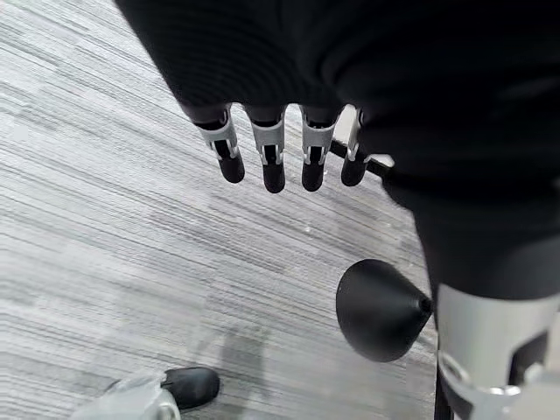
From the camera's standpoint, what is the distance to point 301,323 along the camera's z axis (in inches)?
25.17

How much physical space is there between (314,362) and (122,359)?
0.392 meters

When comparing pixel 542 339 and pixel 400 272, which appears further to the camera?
pixel 400 272

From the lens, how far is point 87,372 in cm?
47.3

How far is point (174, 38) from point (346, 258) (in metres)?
0.697

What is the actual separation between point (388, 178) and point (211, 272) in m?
0.562

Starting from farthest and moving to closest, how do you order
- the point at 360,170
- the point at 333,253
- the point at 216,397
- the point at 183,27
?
the point at 333,253, the point at 216,397, the point at 360,170, the point at 183,27

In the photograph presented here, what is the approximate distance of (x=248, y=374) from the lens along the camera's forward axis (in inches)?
22.47

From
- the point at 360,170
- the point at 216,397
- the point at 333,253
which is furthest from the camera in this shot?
the point at 333,253

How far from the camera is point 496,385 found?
95mm

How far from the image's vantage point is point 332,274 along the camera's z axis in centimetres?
70.0

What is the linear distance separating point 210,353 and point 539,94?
611mm

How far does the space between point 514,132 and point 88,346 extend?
628 millimetres

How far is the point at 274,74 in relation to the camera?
75mm

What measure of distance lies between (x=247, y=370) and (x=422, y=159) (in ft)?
2.000

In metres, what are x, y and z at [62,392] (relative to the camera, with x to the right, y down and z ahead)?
(-0.370, 0.276, 0.451)

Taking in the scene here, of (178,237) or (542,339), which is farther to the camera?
(178,237)

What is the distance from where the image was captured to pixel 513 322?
0.075 metres

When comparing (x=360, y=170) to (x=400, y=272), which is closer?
(x=360, y=170)

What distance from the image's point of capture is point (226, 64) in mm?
74

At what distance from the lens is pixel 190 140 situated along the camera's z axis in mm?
653

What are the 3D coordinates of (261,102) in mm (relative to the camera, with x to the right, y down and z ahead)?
(-8, -39, 87)

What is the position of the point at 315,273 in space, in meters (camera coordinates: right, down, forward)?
(0.073, 0.120, 0.685)
